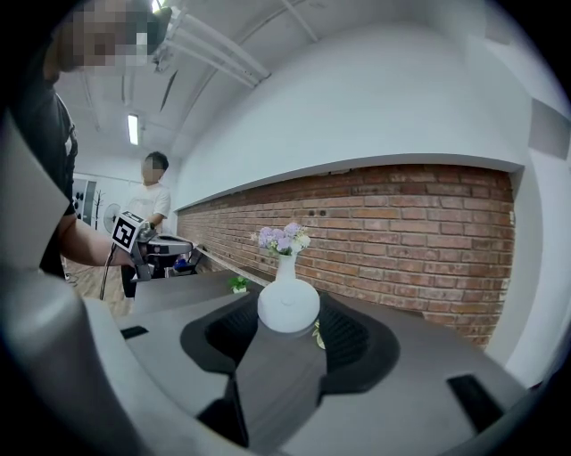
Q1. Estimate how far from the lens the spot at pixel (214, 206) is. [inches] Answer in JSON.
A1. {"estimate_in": 63.9}

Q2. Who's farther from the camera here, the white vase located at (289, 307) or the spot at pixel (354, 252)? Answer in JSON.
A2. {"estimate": "spot at pixel (354, 252)"}

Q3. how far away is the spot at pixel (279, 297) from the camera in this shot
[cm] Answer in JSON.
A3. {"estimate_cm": 9.5}

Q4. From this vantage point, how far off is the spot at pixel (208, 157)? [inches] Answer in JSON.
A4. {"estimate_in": 64.1}

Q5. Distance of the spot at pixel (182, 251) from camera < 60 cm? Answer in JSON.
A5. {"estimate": true}

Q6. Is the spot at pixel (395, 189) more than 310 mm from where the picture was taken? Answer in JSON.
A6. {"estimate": true}

